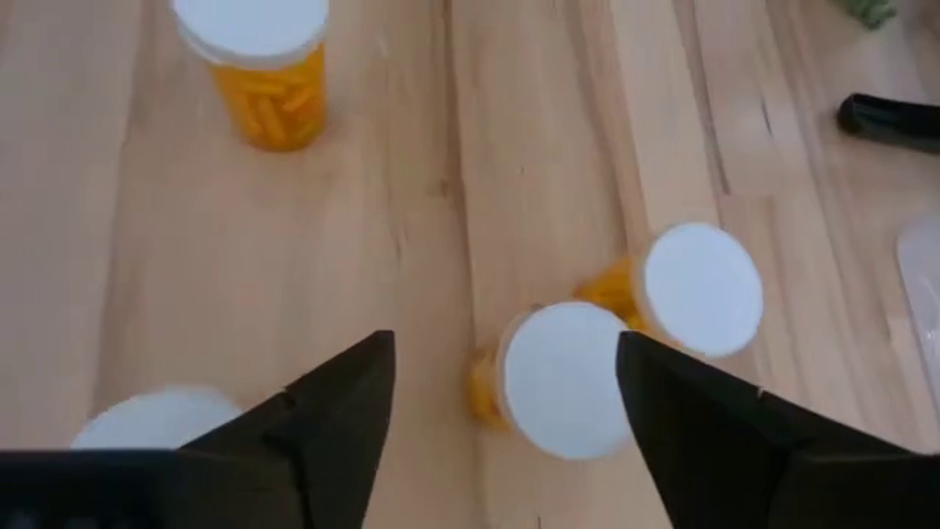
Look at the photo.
The in-plane displacement between the gripper axis and the bottle seen at (256, 37) amounts to 8 cm to the left and 7 cm up.
From the end effector fingertips to the white cap seen at (702, 293) it is 8 cm.
The approach depth from the fingertips to the bottle seen at (256, 37) is about 6 cm.
